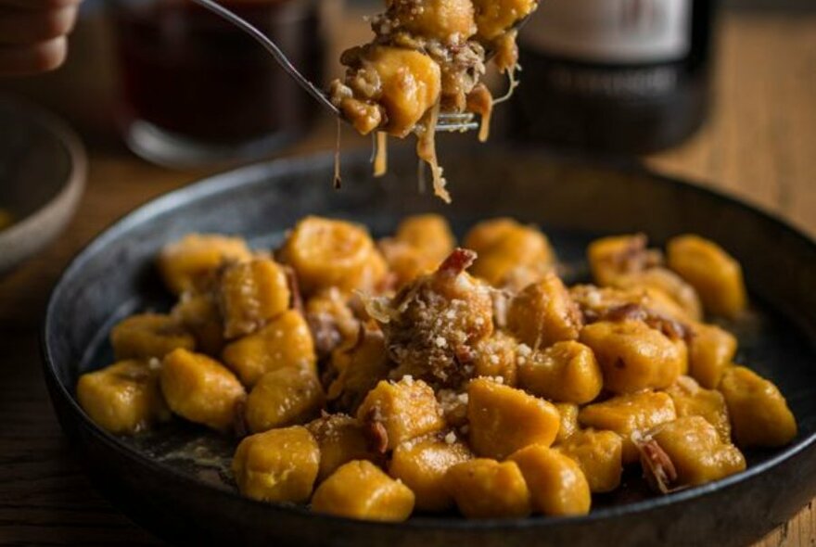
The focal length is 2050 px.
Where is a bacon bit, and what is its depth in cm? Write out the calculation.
Pixel: (649, 320)
Edge pixels: (584, 314), (692, 333)
Size in the image = √((692 − 584)² + (333 − 314)²) = 110 px
Physical size ≈ 3.3 cm
Distance from the camera = focal length × physical size ÷ size in the image = 2050 × 3.3 ÷ 110 = 61.5 cm
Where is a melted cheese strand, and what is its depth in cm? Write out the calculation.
Pixel: (431, 152)
Edge pixels: (427, 113), (442, 200)
Size in the image = √((442 − 427)² + (200 − 113)²) = 88 px
Physical size ≈ 2.5 cm
Distance from the camera = focal length × physical size ÷ size in the image = 2050 × 2.5 ÷ 88 = 58.2 cm
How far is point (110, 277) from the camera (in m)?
0.683
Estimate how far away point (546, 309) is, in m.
0.599
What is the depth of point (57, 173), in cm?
74.7
